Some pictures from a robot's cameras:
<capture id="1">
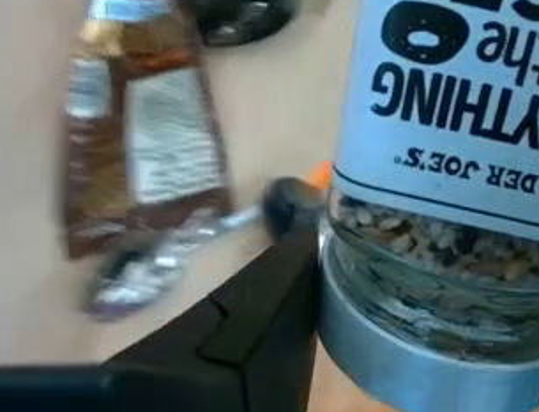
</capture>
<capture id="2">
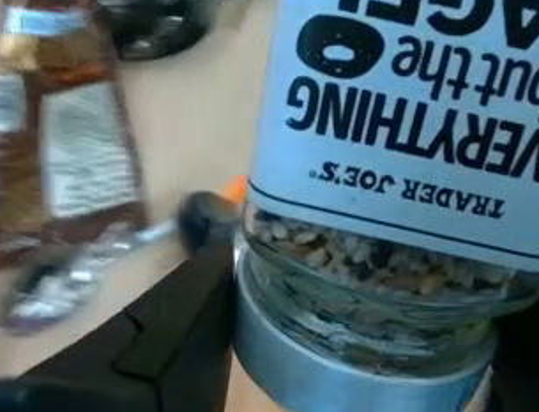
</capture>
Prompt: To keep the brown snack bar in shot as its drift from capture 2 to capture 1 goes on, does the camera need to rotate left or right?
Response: right

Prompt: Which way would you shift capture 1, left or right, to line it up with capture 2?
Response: left

